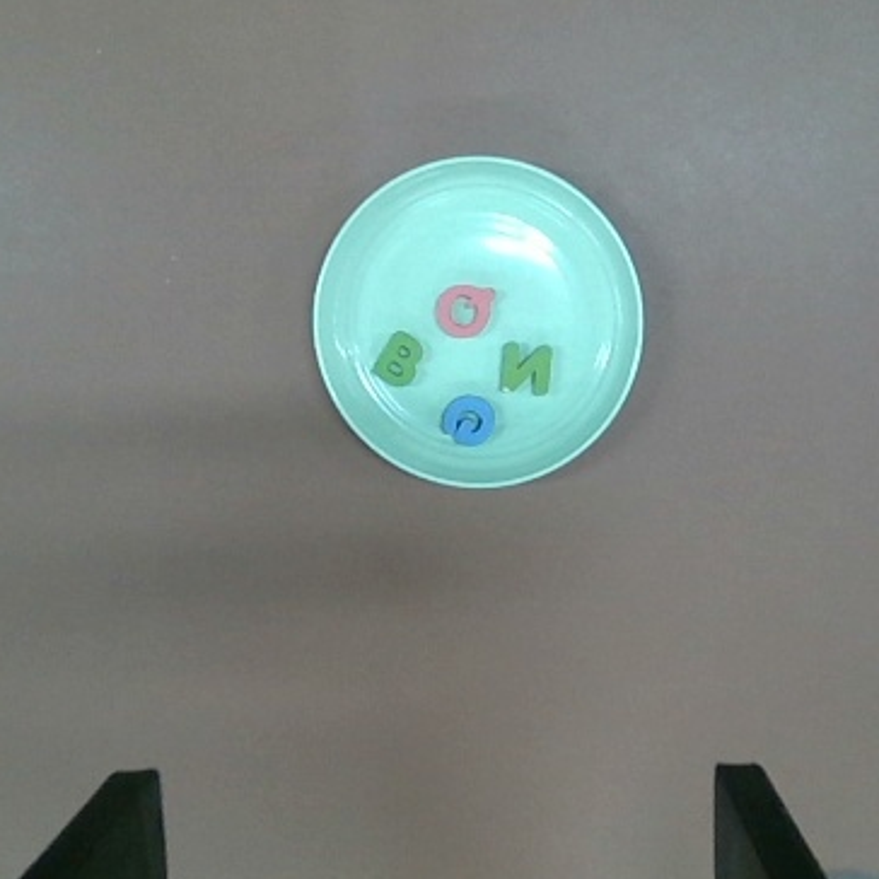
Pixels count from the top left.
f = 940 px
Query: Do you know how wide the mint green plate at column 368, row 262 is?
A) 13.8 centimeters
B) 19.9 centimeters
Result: B
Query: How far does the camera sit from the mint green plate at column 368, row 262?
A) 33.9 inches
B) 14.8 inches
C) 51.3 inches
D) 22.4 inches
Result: D
